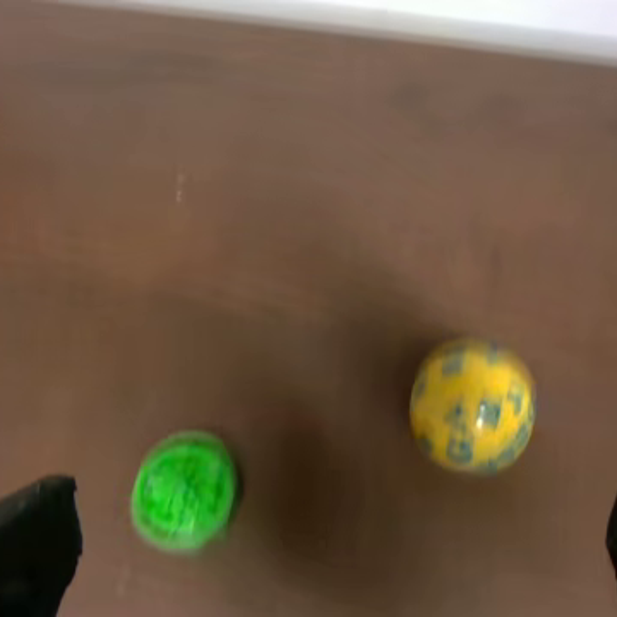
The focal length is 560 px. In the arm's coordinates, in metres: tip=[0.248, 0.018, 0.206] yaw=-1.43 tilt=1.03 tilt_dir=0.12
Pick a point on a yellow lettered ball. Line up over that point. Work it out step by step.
Yellow lettered ball: at (472, 408)
Where the gripper would land: (320, 612)
Error right in the image ≈ 0.071 m
Error up in the image ≈ 0.084 m
Image right, in the arm's axes = (cos(yaw), sin(yaw)) = (cos(-1.43), sin(-1.43)) = (0.140, -0.990)
Image up, in the arm's axes = (-sin(yaw), cos(yaw)) = (0.990, 0.140)
Move = error right × image right + error up × image up = 0.071 × (0.140, -0.990) + 0.084 × (0.990, 0.140) = (0.093, -0.059) m
Target = tip + move = (0.248, 0.018) + (0.093, -0.059) = (0.341, -0.041) m
Length of the move = √(0.093² + (-0.059)²) = 0.110 m
Lined up already (within 0.02 m)? 0.110 ≥ 0.02, so no
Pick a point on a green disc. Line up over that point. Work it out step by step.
Green disc: at (185, 482)
Where the gripper would land: (320, 612)
Error right in the image ≈ -0.071 m
Error up in the image ≈ 0.056 m
Image right, in the arm's axes = (cos(yaw), sin(yaw)) = (cos(-1.43), sin(-1.43)) = (0.140, -0.990)
Image up, in the arm's axes = (-sin(yaw), cos(yaw)) = (0.990, 0.140)
Move = error right × image right + error up × image up = -0.071 × (0.140, -0.990) + 0.056 × (0.990, 0.140) = (0.045, 0.078) m
Target = tip + move = (0.248, 0.018) + (0.045, 0.078) = (0.293, 0.096) m
Length of the move = √(0.045² + 0.078²) = 0.090 m
Lined up already (within 0.02 m)? 0.090 ≥ 0.02, so no
